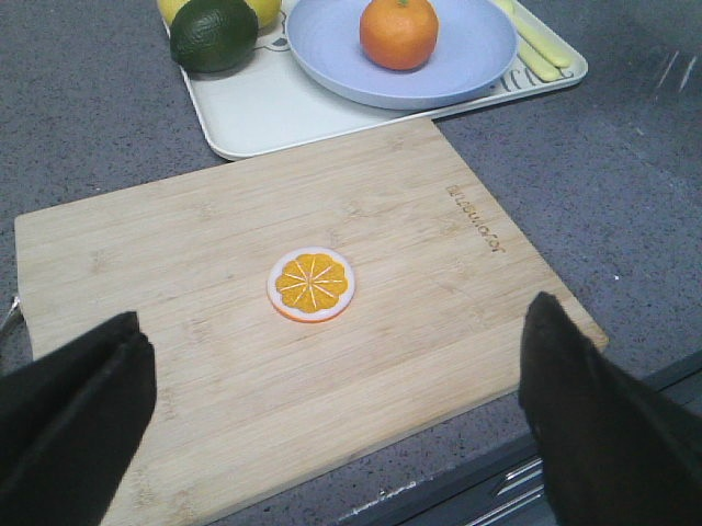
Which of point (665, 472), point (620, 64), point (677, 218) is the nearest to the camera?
point (665, 472)

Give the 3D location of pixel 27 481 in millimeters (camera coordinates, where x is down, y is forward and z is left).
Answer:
(30, 66, 40)

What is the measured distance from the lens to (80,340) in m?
0.085

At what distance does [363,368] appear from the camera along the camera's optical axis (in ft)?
1.043

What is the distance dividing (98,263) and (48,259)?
0.032 meters

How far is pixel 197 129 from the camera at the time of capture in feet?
1.538

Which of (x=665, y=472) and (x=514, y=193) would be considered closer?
(x=665, y=472)

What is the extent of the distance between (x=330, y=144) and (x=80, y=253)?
0.665 feet

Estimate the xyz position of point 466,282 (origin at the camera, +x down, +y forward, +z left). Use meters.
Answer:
(0.029, 0.360, -0.077)

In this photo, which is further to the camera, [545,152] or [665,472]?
[545,152]

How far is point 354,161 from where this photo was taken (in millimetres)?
431

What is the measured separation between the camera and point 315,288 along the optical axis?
34.7cm

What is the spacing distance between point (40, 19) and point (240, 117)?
27.7 centimetres

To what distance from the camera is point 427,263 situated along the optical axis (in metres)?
0.368

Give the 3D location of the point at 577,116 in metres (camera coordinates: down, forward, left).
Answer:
(-0.110, 0.489, -0.204)

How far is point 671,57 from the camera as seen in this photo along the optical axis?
0.558 meters

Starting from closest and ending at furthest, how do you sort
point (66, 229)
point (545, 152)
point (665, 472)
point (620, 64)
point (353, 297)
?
1. point (665, 472)
2. point (353, 297)
3. point (66, 229)
4. point (545, 152)
5. point (620, 64)

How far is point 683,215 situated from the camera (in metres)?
0.412

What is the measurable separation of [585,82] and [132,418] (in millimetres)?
538

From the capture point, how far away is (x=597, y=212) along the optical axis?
16.26 inches

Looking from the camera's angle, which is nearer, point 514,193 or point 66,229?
point 66,229

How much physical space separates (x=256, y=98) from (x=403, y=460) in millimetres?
343

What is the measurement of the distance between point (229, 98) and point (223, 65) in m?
0.032
